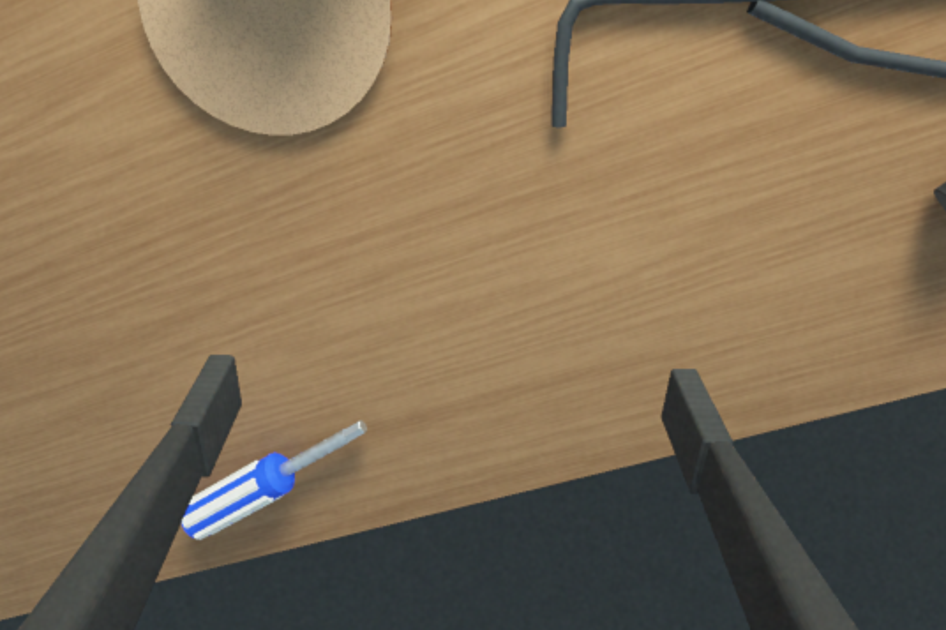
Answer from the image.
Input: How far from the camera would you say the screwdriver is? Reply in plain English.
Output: Depth: 12.2 inches.
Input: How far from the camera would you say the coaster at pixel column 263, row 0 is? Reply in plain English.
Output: Depth: 9.0 inches.
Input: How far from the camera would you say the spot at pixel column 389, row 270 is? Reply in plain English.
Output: Depth: 11.0 inches.
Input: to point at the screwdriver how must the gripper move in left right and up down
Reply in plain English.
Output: Move the gripper 3.7 inches left and 5.7 inches down.
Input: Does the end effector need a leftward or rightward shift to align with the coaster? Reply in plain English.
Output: Should be left.
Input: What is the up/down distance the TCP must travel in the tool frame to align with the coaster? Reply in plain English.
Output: Target offset 2.8 inches up.
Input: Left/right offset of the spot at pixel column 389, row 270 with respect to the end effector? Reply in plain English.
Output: 1.1 inches left.
